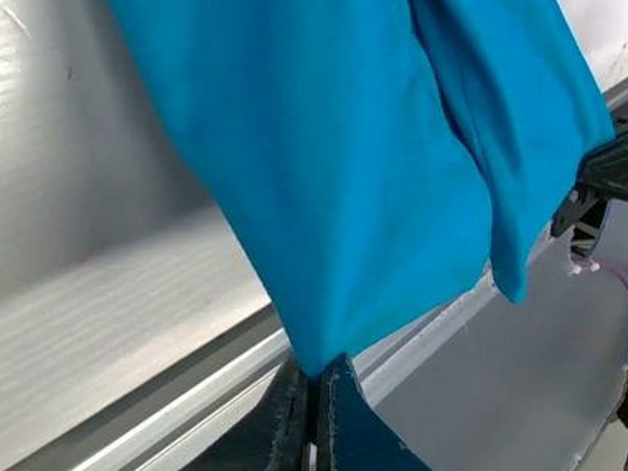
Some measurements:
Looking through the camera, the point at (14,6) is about 14.9 cm away.
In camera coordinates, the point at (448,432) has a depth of 42.6 cm.
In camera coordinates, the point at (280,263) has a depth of 13.9 cm.
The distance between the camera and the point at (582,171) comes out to 28.5 cm.
